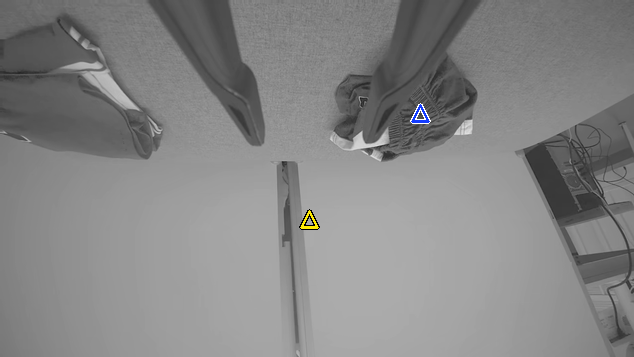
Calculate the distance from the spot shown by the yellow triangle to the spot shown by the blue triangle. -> They're about 0.545 meters apart.
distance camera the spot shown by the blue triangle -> 0.254 meters or so.
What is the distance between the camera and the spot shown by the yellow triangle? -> Depth: 0.732 meters.
